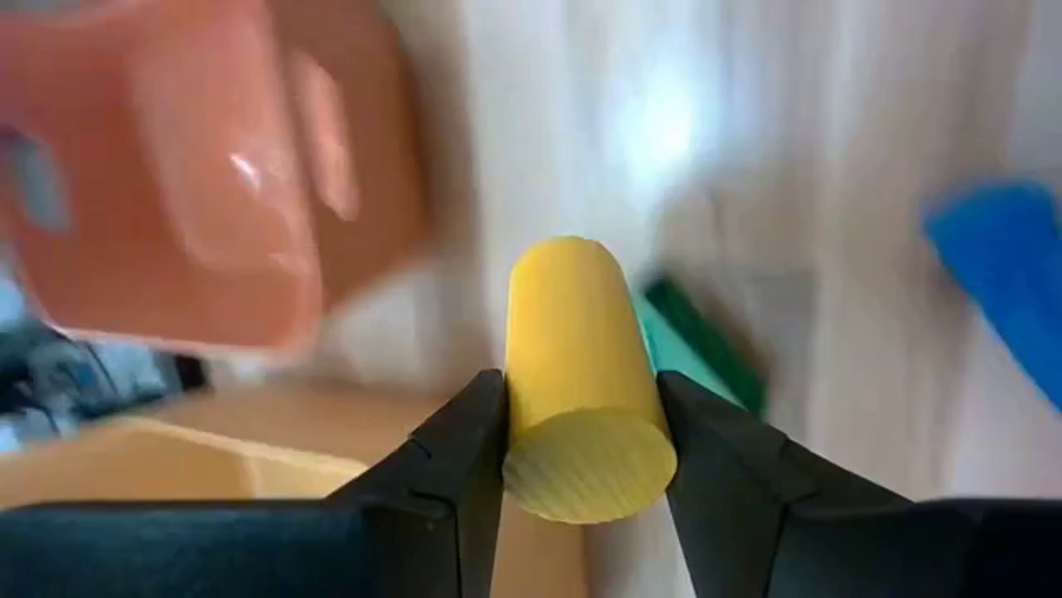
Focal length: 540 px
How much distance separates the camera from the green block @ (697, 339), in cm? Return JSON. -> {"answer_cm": 18.9}
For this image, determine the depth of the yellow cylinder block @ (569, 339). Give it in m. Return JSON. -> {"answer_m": 0.095}
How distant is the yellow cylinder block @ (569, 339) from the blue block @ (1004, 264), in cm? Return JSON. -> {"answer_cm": 11.6}
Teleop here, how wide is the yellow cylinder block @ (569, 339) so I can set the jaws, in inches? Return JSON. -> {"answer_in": 1.0}
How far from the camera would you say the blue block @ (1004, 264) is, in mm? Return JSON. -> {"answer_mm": 130}
